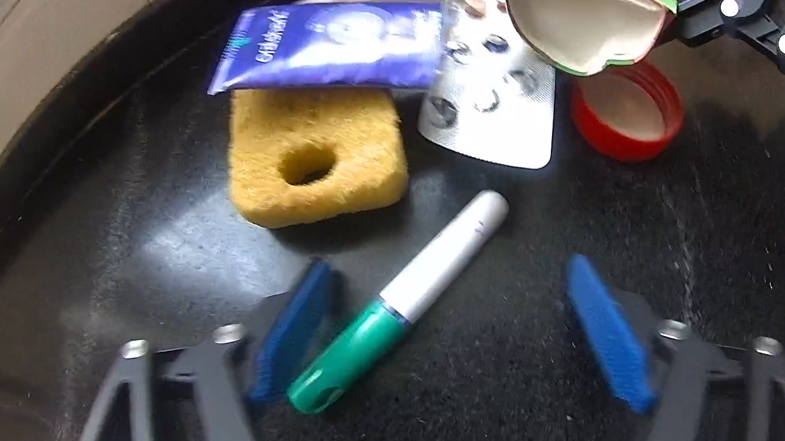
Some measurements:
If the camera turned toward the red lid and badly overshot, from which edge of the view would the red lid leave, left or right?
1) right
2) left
2
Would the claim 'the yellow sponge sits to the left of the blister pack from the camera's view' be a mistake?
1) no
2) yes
1
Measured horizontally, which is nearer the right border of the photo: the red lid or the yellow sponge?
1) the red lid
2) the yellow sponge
1
